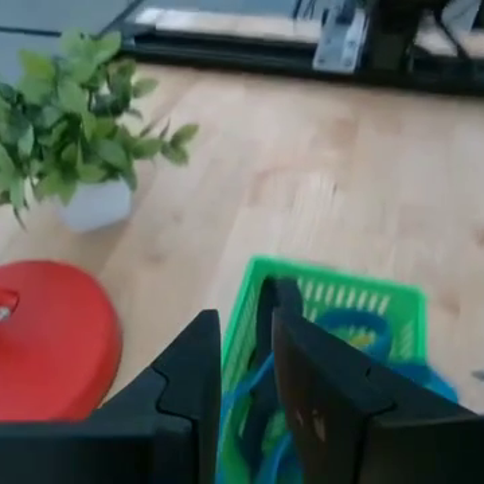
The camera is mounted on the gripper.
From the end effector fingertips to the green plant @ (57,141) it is 9.4in.
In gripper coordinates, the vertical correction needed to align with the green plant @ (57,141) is 0.8in up.
